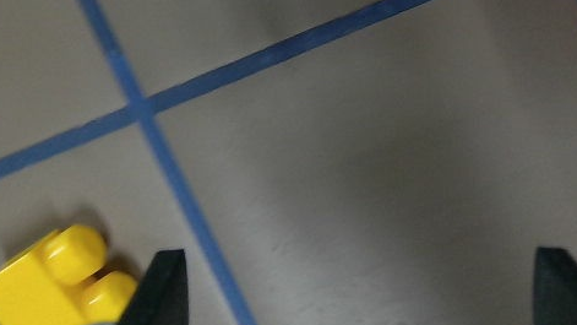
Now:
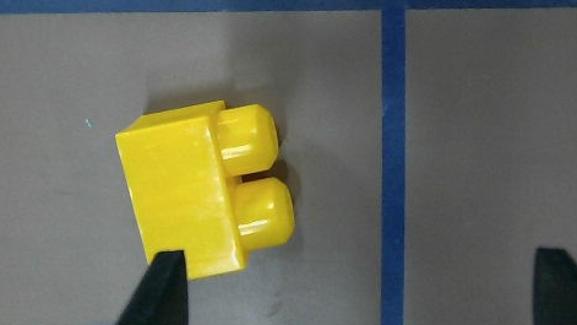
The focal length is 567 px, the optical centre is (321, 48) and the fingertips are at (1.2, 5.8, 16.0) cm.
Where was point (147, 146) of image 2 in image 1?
out of view
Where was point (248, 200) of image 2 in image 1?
[90, 299]
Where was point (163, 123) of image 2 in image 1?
[3, 265]
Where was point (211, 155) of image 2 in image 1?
[45, 279]
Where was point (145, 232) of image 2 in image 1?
out of view
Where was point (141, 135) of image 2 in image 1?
out of view
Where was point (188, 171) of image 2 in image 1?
[34, 296]
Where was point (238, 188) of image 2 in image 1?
[86, 291]
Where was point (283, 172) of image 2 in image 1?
[121, 261]
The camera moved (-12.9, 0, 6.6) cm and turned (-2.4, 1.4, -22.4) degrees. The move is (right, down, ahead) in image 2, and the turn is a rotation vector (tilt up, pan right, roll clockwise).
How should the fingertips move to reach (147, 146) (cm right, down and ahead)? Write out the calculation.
Same point in image 1: out of view, so can't triangulate
Depth by eye ≈ 19.9 cm
Right of the camera = (x - centre x) · depth / focal length = (147 - 321) · 19.9 / 567 = -6.1 cm
Down from the camera = (y - centre y) · depth / focal length = (146 - 48) · 19.9 / 567 = 3.4 cm
From the fingertips = (right, down, depth) - fingertips = (-6.1, 3.4, 19.9) - (1.2, 5.8, 16.0) = (-7.3, -2.4, 3.9) cm
Between the fingers? no
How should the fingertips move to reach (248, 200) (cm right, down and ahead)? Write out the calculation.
Same point in image 1: (90, 299)
Lens distortion: small
Corrected for the turn = (90, 299) rotated by (2.4, -1.4, 22.4) degrees = (3, 166)
Disparity in x = 3 - 248 = -245 px
Pixels from centre = 3 - 321 = -318 px
Depth = (focal length · move right - pixels from centre · move ahead) / disparity = (567 · (-12.9) - (-318) · 6.6) / (-245) = (-7314.3 - (-2098.8)) / (-245) = -5215.5 / (-245) = 21.3 cm
Right of the camera = (x - centre x) · depth / focal length = (248 - 321) · 21.3 / 567 = -2.7 cm
Down from the camera = (y - centre y) · depth / focal length = (200 - 48) · 21.3 / 567 = 5.7 cm
From the fingertips = (right, down, depth) - fingertips = (-2.7, 5.7, 21.3) - (1.2, 5.8, 16.0) = (-3.9, -0.1, 5.3) cm
Between the fingers? no
